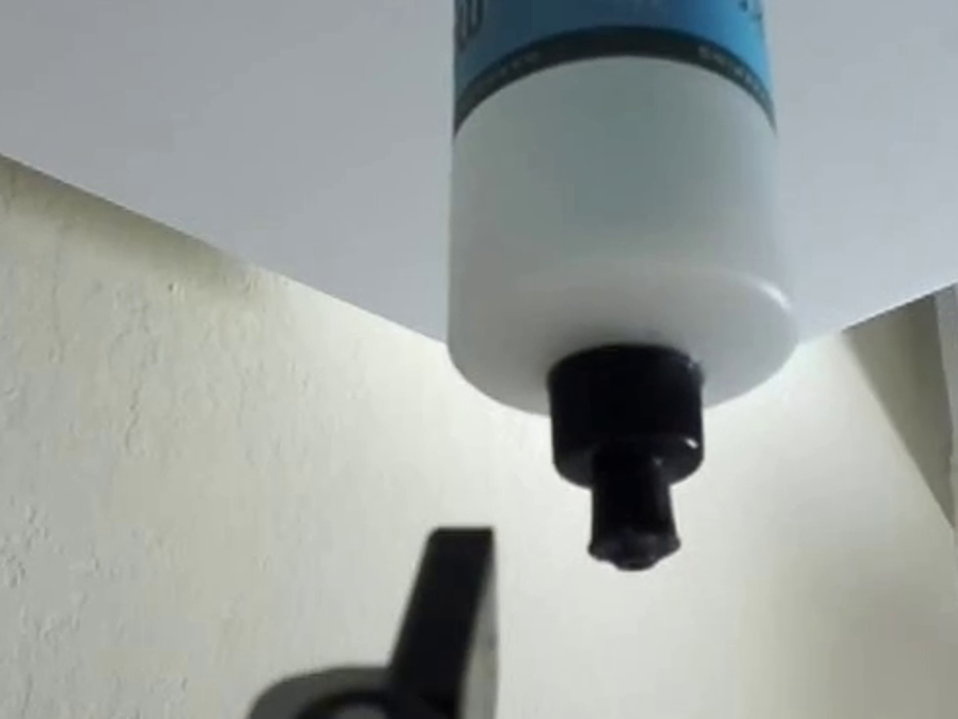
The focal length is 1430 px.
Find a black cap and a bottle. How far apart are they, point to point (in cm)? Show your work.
Black cap: pixel (624, 390), depth ~ 23.9 cm
Bottle: pixel (616, 234), depth ~ 23.4 cm
Gap across the image ~ 2.6 cm
Depth gap = 23.9 - 23.4 = 0.5 cm
Distance = sqrt(gap across the image**2 + depth gap**2) = sqrt(2.6**2 + 0.5**2) = 2.6 cm
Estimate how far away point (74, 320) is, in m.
0.633
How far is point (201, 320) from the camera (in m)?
0.683
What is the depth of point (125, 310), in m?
0.653
